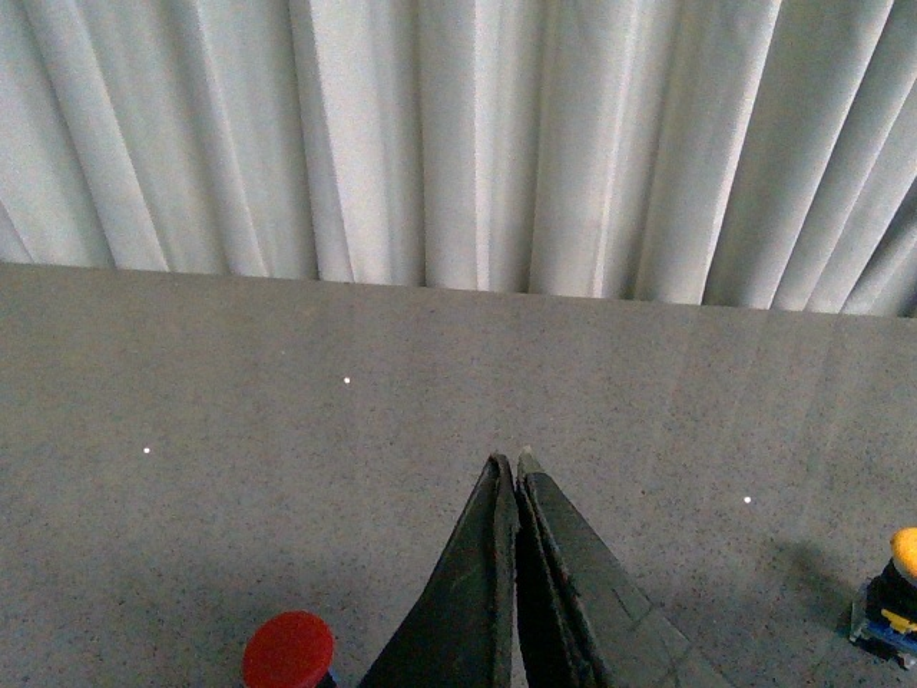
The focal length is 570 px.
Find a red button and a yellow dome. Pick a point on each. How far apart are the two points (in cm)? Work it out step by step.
Red button: pixel (288, 652), depth ≈ 22.7 cm
Yellow dome: pixel (906, 538), depth ≈ 30.2 cm
Gap in the image plane ≈ 30.8 cm
Depth gap = 30.2 − 22.7 = 7.5 cm
Straight-line distance = √(gap in the image plane² + depth gap²) = √(30.8² + 7.5²) = 31.7 cm
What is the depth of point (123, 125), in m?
0.613
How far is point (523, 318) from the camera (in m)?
0.658
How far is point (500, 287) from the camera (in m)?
0.718
